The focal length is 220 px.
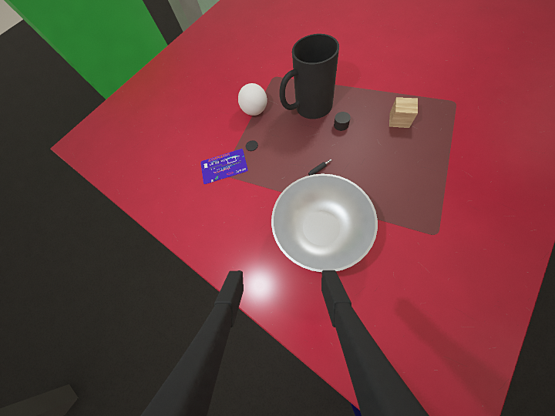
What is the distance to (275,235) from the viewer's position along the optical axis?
0.299m

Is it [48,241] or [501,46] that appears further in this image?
[48,241]

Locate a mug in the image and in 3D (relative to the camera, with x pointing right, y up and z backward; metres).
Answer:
(312, 75), at (0.055, 0.209, -0.343)

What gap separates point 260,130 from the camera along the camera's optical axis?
17.03 inches

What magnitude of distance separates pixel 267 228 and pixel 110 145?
40.7 centimetres

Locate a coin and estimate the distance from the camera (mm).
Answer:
(251, 145), 418 mm

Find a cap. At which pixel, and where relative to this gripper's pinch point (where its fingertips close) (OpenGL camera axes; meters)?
(341, 121), offset (0.112, 0.202, -0.251)

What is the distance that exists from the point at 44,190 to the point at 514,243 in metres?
2.350

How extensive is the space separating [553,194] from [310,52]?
426mm

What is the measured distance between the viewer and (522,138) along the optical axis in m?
0.350

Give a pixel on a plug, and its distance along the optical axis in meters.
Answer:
(318,168), 0.371 meters

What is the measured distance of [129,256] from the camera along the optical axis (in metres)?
1.256

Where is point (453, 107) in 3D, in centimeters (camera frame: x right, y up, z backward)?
(31.6, 18.1, -39.0)

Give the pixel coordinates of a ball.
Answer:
(252,99)

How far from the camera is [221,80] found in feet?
1.666

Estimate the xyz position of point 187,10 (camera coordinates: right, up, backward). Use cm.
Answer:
(-65.9, 145.1, -159.4)

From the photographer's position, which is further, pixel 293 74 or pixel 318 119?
pixel 318 119

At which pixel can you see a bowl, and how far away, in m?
(324,223), 0.337 m

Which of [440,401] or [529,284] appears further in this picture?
[529,284]

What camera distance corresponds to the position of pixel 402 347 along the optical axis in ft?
0.878

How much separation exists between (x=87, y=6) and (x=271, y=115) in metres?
1.267

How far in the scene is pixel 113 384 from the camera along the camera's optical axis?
3.324 feet

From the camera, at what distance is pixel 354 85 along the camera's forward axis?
44.4cm
